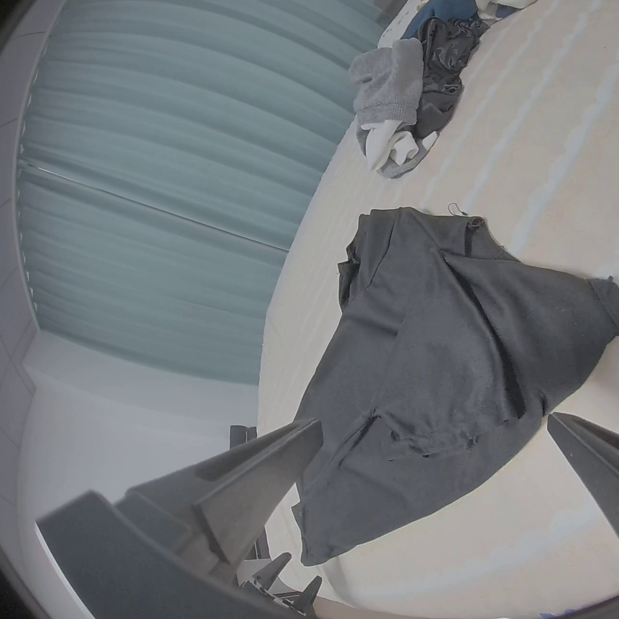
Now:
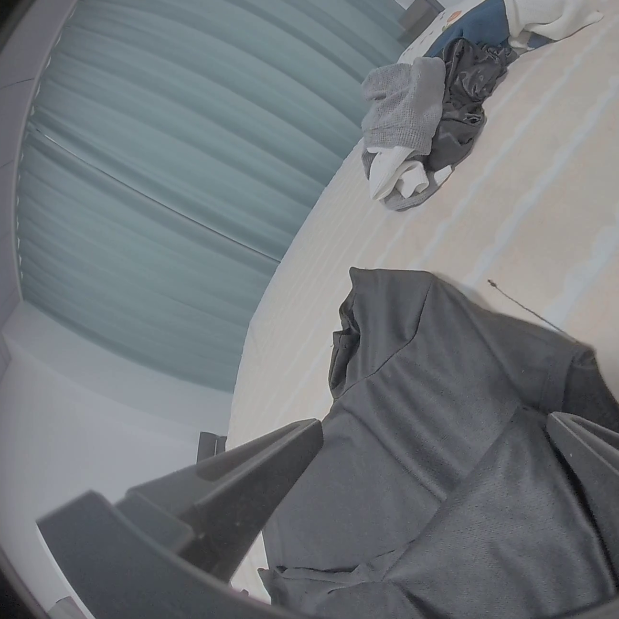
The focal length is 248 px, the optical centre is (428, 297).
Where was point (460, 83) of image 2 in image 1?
[436, 58]
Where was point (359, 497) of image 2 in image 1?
[382, 416]
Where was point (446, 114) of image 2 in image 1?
[426, 88]
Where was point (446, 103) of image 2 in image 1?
[426, 78]
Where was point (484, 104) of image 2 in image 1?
[460, 74]
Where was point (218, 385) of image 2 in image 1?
[242, 379]
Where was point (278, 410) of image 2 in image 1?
[305, 376]
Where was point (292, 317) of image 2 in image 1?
[308, 293]
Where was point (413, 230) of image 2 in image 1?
[409, 190]
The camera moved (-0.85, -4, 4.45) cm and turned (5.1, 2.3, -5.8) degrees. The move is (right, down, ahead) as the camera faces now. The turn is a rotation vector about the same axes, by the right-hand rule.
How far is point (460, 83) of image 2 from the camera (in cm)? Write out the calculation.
Match in image 1: (436, 58)
Lens distortion: too large to triangulate
Depth ≈ 29.7 cm
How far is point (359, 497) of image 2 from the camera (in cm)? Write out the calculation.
Match in image 1: (382, 416)
Lens distortion: too large to triangulate
Depth ≈ 17.7 cm
